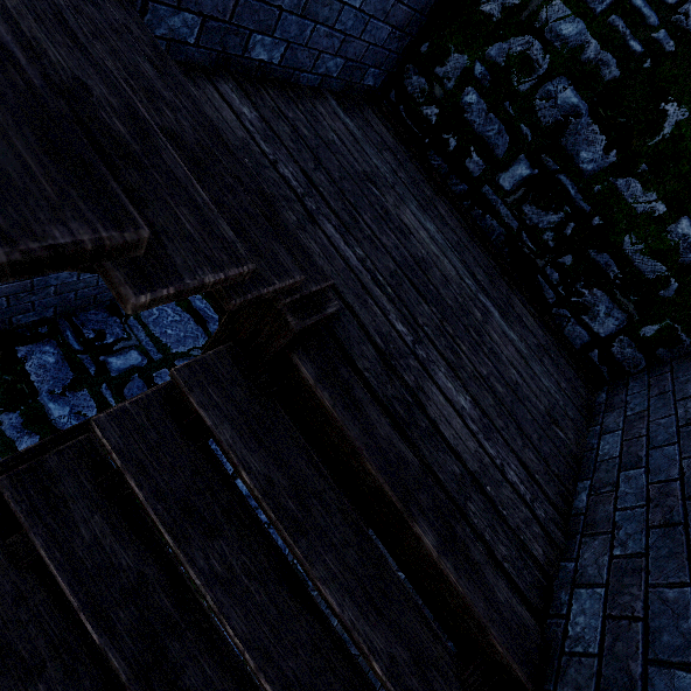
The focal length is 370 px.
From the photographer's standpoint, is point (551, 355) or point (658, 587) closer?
point (658, 587)

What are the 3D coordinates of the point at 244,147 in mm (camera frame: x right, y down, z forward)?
(-653, -1289, 2417)

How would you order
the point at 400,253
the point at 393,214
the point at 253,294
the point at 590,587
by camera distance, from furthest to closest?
the point at 393,214 → the point at 400,253 → the point at 590,587 → the point at 253,294

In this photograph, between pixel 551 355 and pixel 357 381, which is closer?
pixel 357 381

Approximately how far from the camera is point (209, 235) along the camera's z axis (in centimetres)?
99

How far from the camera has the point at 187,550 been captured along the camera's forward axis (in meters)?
1.57

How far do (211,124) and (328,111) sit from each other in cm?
193

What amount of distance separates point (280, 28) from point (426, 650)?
394 centimetres

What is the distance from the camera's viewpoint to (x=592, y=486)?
104 inches

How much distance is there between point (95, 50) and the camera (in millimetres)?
1071

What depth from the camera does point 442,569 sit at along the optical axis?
1.73 metres

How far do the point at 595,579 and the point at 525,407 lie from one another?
1.16 metres

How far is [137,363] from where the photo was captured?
435 centimetres

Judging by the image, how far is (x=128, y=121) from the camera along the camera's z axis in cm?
102

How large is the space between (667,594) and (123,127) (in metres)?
2.78

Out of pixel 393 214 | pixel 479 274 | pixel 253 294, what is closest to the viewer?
pixel 253 294

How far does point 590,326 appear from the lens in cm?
373

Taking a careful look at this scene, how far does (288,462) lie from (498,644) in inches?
49.4

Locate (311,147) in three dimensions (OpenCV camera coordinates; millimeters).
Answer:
(-265, -1551, 2895)

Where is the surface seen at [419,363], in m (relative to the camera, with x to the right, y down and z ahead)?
(0.48, 0.11, 2.39)

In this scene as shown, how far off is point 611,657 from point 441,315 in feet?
6.64

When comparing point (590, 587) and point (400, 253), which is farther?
point (400, 253)

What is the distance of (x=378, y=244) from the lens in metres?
2.78
